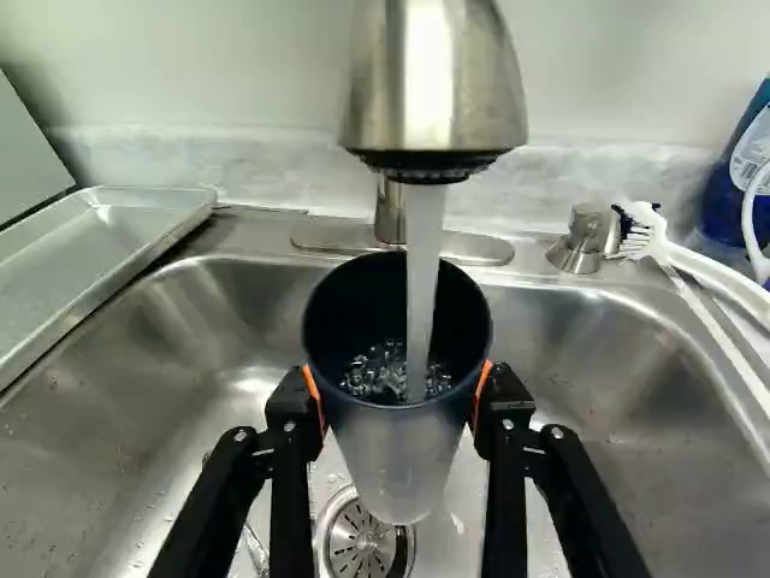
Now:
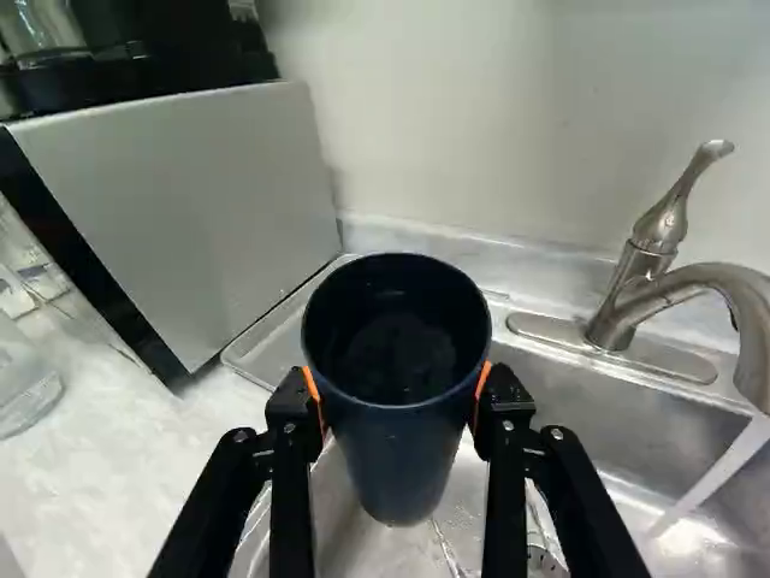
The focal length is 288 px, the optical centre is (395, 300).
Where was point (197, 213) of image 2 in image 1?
out of view
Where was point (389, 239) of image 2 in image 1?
[137, 154]
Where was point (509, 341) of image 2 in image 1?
[288, 258]
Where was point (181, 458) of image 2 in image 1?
out of view
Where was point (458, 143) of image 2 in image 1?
out of view
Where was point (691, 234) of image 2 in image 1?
hidden
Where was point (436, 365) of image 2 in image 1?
moved
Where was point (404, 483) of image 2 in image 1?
moved
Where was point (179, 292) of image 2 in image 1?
out of view
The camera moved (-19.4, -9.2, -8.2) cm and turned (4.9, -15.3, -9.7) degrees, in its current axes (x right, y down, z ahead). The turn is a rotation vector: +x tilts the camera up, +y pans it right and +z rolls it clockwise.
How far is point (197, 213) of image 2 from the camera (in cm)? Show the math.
In image 1: out of view, so can't triangulate
Depth by eye: about 33.6 cm
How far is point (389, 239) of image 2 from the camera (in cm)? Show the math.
In image 1: (137, 154)
Lens distortion: small
With the camera's turn undone = (137, 154) rotated by (-4.9, 15.3, 9.7) degrees = (277, 176)
Shift in x = 277 - 389 = -112 px
Pixels from centre = 277 - 395 = -118 px
Depth = (focal length * move right - pixels from centre * move ahead) / shift = (288 * (-19.4) - (-118) * (-8.2)) / (-112) = (-5587.2 - 967.6) / (-112) = -6554.8 / (-112) = 58.5 cm
